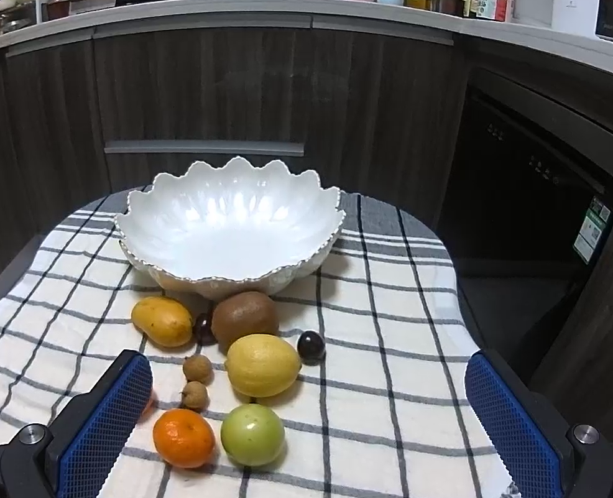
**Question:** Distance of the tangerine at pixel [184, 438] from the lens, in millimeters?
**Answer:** 237 mm

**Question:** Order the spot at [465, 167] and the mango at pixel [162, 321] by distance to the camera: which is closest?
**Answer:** the mango at pixel [162, 321]

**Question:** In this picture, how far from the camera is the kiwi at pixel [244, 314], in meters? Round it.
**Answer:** 0.34 m

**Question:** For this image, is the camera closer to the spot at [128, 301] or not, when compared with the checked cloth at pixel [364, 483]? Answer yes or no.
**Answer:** no

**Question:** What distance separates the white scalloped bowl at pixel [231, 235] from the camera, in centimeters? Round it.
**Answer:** 52 cm

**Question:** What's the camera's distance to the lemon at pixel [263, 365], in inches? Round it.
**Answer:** 12 in

